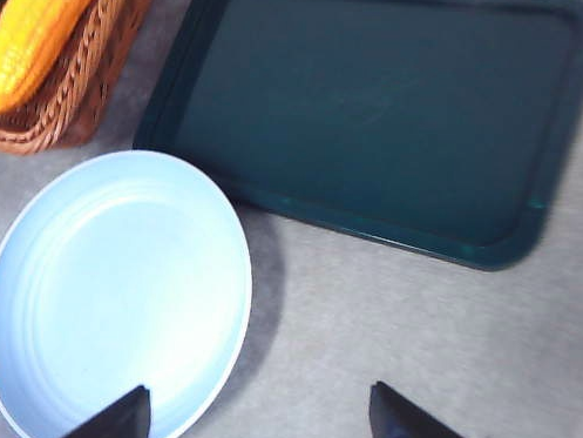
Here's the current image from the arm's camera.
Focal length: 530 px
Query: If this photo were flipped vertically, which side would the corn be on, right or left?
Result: left
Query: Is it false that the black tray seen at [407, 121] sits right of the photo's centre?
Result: no
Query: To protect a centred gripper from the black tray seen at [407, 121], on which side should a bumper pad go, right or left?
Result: right
